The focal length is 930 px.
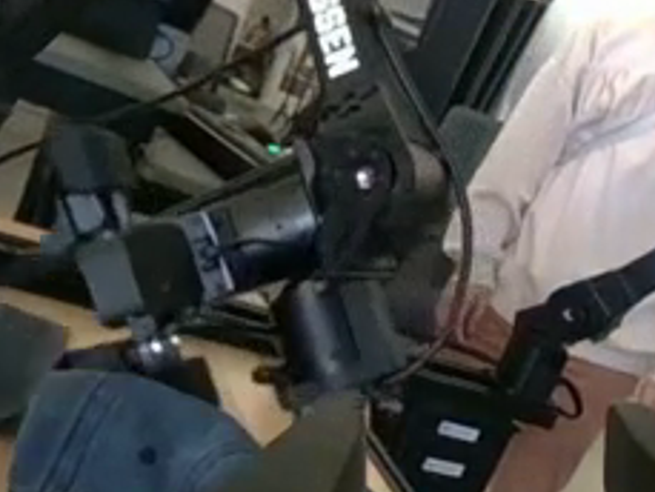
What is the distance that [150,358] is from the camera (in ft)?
1.455

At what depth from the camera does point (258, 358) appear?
0.582 m

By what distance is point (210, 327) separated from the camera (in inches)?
23.37

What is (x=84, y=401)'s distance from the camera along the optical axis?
0.417 metres

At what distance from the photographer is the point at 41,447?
15.86 inches

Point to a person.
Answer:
[653, 155]

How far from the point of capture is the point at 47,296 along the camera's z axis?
1.857ft
